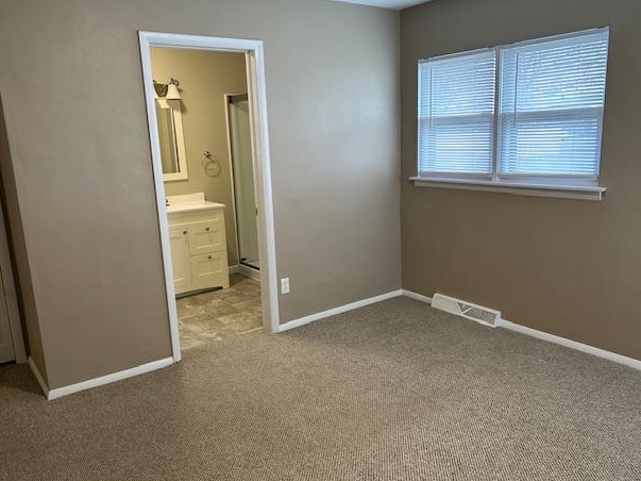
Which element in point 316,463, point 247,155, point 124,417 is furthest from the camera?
point 247,155

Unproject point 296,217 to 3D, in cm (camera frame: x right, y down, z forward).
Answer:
(-18, -17, 370)

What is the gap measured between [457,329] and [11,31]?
3236 mm

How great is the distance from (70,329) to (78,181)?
2.74 feet

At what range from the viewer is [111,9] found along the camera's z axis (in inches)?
107

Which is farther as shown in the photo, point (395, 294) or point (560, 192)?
point (395, 294)

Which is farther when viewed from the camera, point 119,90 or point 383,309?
point 383,309

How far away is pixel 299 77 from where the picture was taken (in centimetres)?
352

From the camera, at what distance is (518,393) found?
277 cm

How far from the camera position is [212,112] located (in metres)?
4.97

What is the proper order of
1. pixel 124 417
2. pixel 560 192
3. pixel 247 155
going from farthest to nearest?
pixel 247 155
pixel 560 192
pixel 124 417

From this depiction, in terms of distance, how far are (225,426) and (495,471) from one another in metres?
1.28

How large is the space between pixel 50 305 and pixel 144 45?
60.7 inches

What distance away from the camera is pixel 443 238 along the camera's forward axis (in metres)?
4.00

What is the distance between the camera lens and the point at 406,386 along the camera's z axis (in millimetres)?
2876

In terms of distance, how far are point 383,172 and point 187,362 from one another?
6.88ft

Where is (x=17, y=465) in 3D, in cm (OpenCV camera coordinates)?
(-137, 102, 230)

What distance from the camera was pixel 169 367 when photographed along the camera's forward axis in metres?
3.21

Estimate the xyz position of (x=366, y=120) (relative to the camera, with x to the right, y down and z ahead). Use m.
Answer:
(0.36, -0.93, 3.94)

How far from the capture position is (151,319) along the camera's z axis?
314 cm

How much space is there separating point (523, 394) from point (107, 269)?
2429 mm

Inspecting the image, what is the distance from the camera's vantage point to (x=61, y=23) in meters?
2.60

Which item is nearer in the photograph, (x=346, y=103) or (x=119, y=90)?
(x=119, y=90)
